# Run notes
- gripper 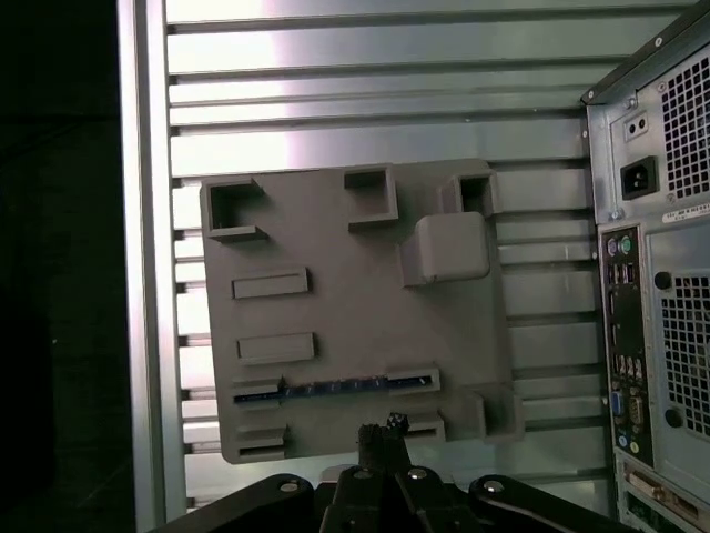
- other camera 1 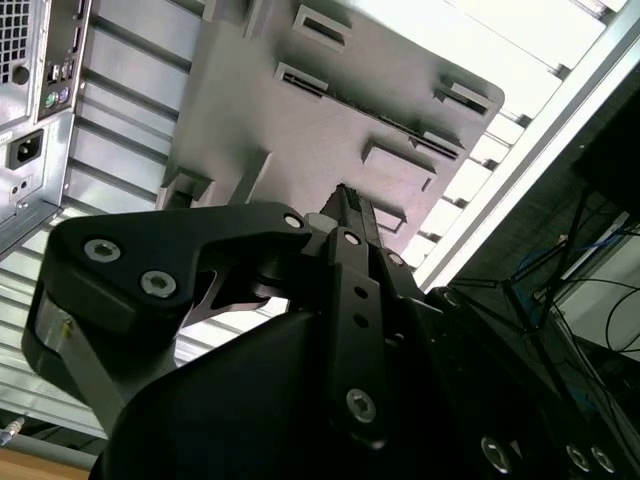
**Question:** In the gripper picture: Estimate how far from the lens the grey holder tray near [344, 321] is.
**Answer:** Somewhere near 32.2 cm.

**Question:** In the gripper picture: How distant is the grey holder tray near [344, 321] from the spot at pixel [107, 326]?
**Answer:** Around 104.7 cm.

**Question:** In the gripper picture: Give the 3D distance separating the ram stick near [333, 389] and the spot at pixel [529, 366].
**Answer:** About 15.0 cm, straight-line.

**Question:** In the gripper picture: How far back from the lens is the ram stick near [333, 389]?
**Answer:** The camera is 30.5 cm from the ram stick near [333, 389].

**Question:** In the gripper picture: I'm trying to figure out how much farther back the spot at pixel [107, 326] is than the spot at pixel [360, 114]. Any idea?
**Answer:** By about 80.4 cm.

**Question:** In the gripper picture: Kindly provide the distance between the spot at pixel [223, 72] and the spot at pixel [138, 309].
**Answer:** About 19.1 cm, straight-line.

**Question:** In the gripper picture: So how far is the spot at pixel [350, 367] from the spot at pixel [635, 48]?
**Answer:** ~33.6 cm

